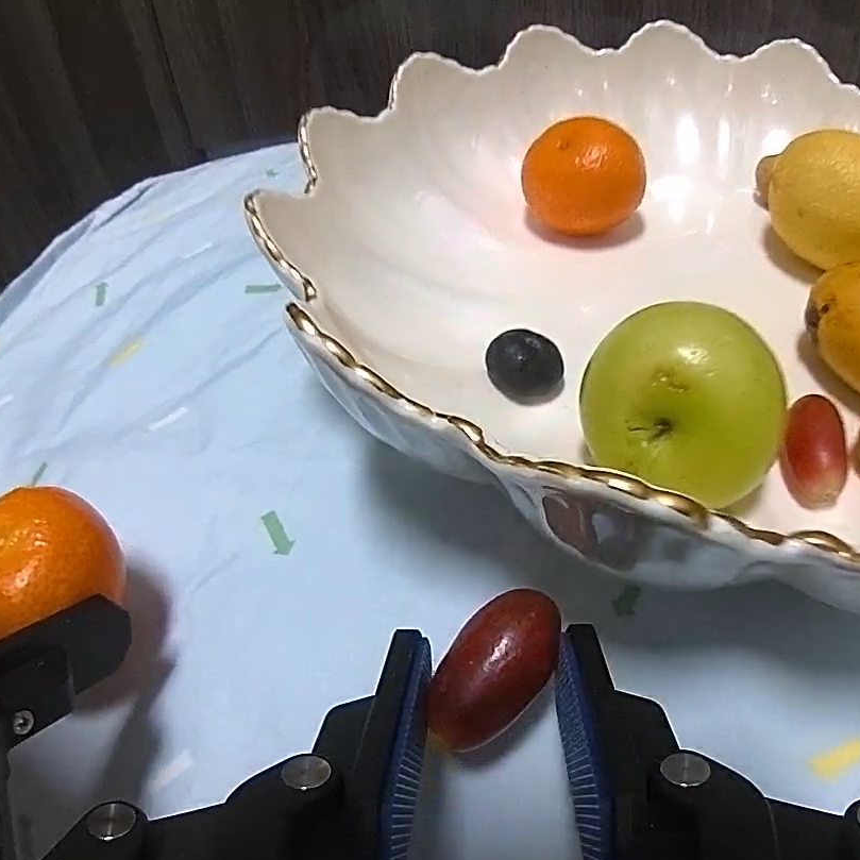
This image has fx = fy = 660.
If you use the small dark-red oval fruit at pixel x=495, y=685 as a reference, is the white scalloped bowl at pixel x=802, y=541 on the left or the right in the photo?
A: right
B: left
A: right
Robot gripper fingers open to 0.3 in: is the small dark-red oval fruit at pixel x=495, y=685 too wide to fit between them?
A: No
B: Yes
B: Yes
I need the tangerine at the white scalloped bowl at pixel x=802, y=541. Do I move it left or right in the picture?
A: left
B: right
B: right
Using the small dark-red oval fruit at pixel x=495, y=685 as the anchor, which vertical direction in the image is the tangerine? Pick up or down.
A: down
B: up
B: up
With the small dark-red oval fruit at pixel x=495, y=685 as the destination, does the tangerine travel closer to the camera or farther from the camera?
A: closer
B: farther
A: closer
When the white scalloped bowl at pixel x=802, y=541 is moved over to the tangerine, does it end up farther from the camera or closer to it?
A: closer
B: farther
B: farther
